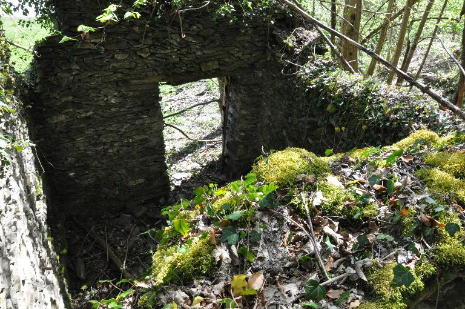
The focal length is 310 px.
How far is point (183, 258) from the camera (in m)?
1.576
